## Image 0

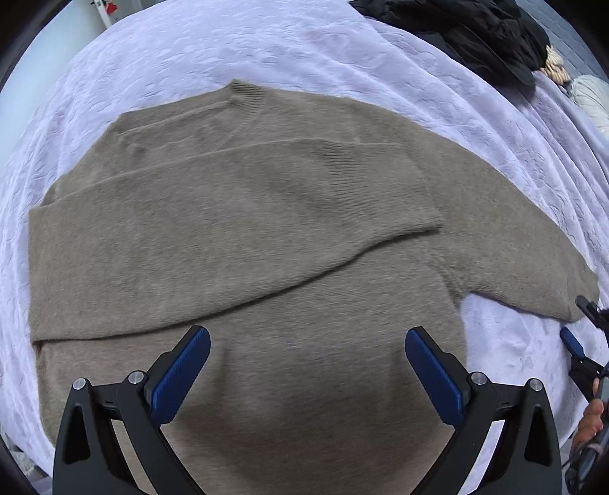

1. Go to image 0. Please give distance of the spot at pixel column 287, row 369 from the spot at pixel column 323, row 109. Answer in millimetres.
209 mm
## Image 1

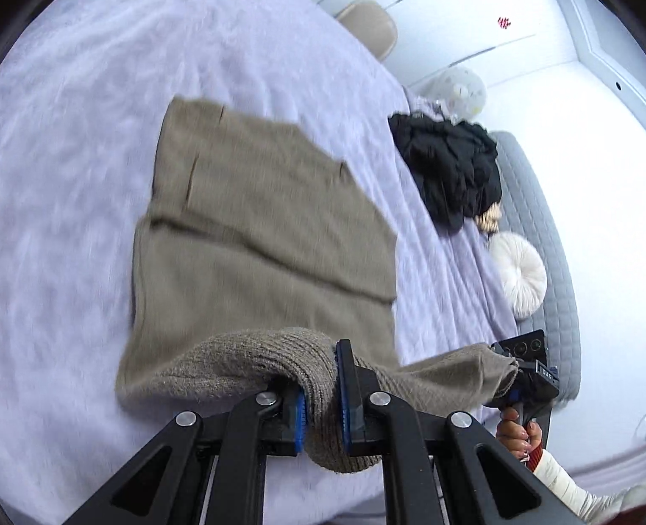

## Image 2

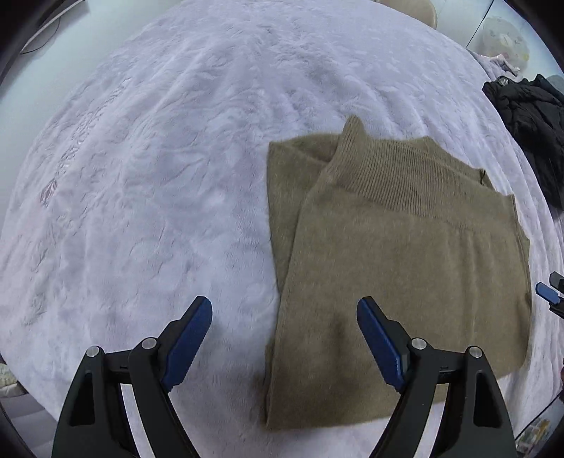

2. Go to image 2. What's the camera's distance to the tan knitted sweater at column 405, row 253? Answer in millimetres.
190 mm
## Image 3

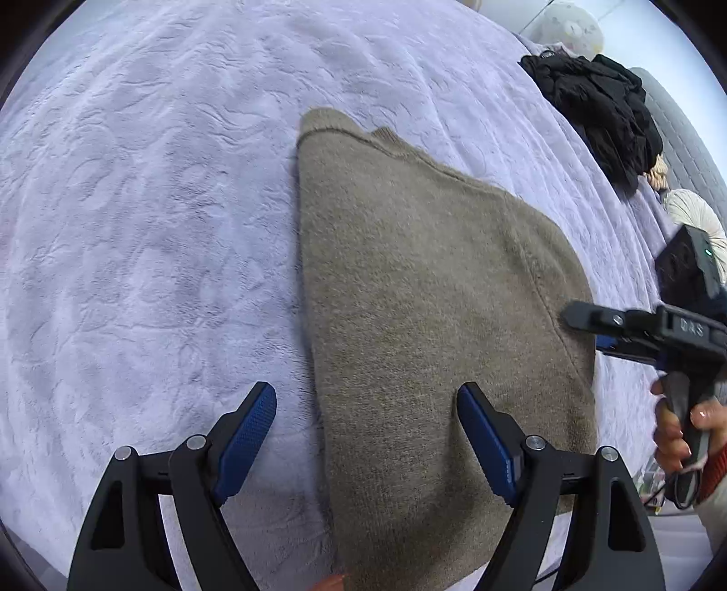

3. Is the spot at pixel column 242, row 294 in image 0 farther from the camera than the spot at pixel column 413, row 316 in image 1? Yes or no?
no
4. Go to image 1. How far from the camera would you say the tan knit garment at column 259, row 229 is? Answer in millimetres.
299 mm
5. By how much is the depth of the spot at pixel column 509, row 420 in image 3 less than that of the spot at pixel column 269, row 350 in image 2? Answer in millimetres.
78 mm
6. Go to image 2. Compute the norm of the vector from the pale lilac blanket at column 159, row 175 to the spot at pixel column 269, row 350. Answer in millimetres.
193 mm
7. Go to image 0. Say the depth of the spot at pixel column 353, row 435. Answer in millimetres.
120 mm
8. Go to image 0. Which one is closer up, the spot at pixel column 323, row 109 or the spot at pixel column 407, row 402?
the spot at pixel column 407, row 402
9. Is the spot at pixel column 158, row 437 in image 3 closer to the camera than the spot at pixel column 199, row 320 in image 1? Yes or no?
yes
